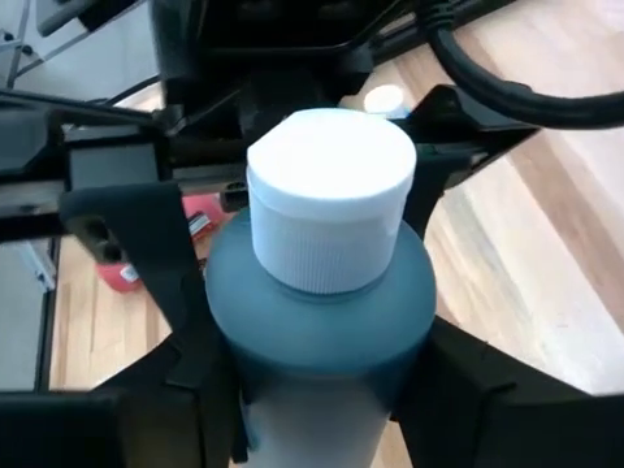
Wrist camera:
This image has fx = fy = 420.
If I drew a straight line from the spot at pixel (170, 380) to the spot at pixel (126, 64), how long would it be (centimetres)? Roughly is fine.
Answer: Around 253 centimetres
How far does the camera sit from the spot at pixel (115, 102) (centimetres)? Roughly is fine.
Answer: Around 58 centimetres
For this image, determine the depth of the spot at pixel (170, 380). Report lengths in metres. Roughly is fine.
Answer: Around 0.06 metres
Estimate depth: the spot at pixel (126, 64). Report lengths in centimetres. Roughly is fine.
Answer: Around 220 centimetres
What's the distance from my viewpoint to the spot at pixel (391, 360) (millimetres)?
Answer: Around 75 millimetres
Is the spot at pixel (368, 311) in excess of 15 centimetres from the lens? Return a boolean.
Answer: False
